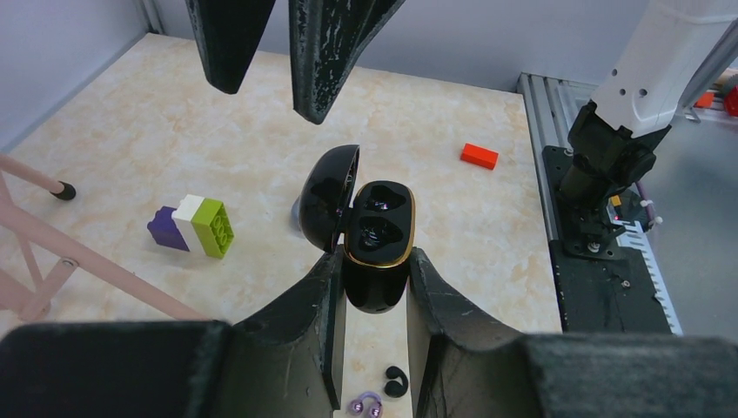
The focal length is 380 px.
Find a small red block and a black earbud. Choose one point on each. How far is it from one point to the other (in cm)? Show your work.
Small red block: pixel (478, 156), depth: about 54.2 cm
Black earbud: pixel (395, 389), depth: about 33.8 cm
Gap in the image plane: about 27.2 cm
Depth gap = 54.2 - 33.8 = 20.4 cm
Distance = sqrt(gap in the image plane^2 + depth gap^2) = sqrt(27.2^2 + 20.4^2) = 34.0 cm
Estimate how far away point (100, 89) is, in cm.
58.4
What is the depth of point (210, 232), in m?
0.38
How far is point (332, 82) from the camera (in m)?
0.12
